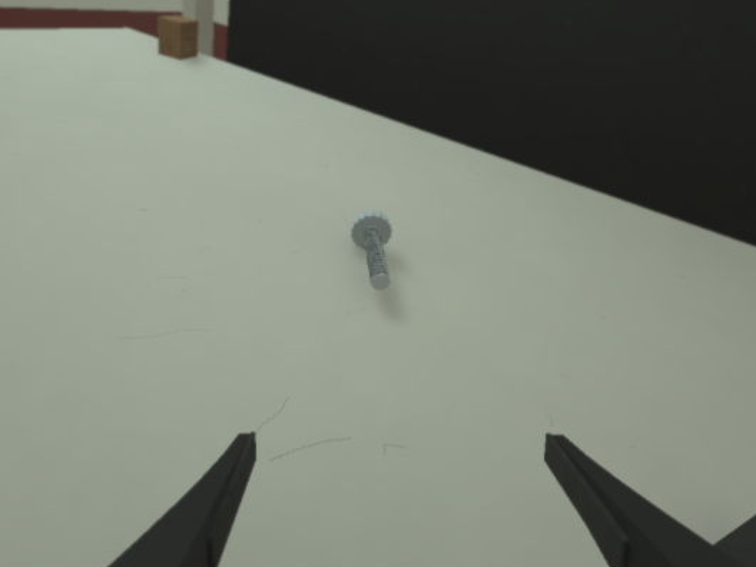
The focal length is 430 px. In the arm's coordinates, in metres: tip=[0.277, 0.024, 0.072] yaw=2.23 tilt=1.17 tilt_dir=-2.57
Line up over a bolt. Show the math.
Bolt: at (371, 235)
Where the gripper would land if lowered straight down: (361, 531)
Gap right in the image ≈ 0.003 m
Gap up in the image ≈ 0.143 m
Image right, in the arm's axes = (cos(yaw), sin(yaw)) = (cos(2.23), sin(2.23)) = (-0.612, 0.790)
Image up, in the arm's axes = (-sin(yaw), cos(yaw)) = (-0.790, -0.612)
Move = gap right * image right + gap up * image up = 0.003 * (-0.612, 0.790) + 0.143 * (-0.790, -0.612) = (-0.115, -0.085) m
Goal = tip + move = (0.277, 0.024) + (-0.115, -0.085) = (0.162, -0.061) m
Length of the move = sqrt((-0.115)^2 + (-0.085)^2) = 0.143 m
Lined up to begin with (within 0.02 m)? 0.143 >= 0.02, so no
